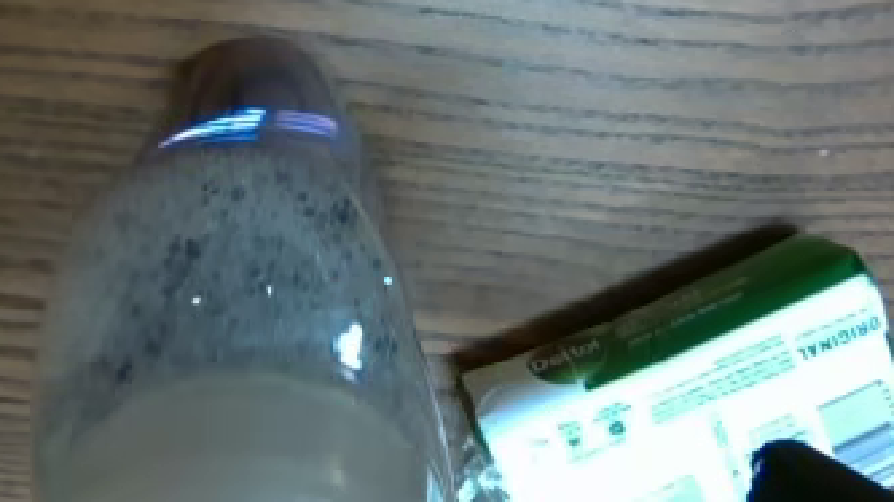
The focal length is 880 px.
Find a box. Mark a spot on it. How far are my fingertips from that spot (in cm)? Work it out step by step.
Where the fingertips would meet: at (323, 469), depth: about 9.5 cm
Box: at (632, 414), depth: about 17.7 cm
Ahead = object depth - fingertip depth = 17.7 - 9.5 = 8.2 cm
Right of the fingertips: about 6.2 cm
Down from the fingertips: about 1.8 cm
Total distance = sqrt(ahead^2 + right^2 + down^2) = sqrt(8.2^2 + 6.2^2 + 1.8^2) = 10.4 cm
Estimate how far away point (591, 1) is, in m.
0.185
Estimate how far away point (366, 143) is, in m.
0.191
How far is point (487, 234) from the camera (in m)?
0.197
